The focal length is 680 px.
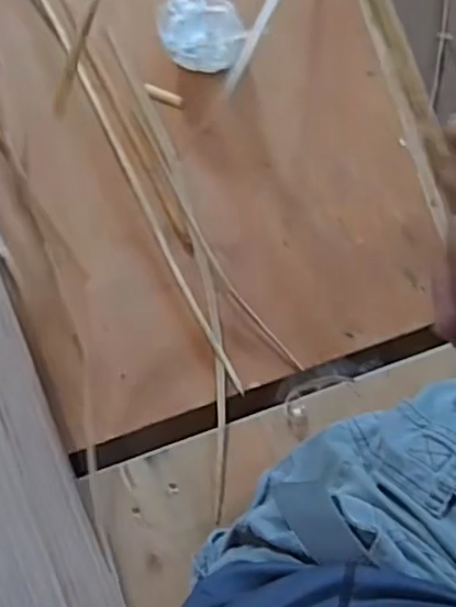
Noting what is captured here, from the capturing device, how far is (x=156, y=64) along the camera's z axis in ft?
1.857

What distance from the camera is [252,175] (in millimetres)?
564

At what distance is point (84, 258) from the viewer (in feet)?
1.871

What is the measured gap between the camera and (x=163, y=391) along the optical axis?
1.864 ft

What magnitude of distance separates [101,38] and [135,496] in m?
0.374

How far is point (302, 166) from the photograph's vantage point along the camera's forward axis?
565 mm

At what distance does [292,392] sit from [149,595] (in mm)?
216

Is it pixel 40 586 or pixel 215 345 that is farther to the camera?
pixel 215 345

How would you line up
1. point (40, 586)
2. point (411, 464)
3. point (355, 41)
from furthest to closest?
1. point (355, 41)
2. point (40, 586)
3. point (411, 464)

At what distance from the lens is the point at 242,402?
565 mm

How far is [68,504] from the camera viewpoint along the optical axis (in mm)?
543

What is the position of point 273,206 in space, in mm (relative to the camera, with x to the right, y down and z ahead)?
(37, -77, 565)

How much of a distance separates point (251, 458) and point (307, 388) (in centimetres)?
7.5

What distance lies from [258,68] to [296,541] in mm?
359

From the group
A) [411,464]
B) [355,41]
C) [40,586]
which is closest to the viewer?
[411,464]

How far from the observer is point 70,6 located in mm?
569

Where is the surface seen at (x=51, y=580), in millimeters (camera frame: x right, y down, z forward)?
(-136, 212, 507)

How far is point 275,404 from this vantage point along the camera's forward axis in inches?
22.49

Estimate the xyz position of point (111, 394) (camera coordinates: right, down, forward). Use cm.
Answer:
(-9.8, 7.7, 57.1)

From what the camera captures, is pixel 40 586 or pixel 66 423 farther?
pixel 66 423

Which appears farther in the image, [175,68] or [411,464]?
[175,68]

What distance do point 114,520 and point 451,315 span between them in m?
0.415

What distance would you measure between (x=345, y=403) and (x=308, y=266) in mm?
117
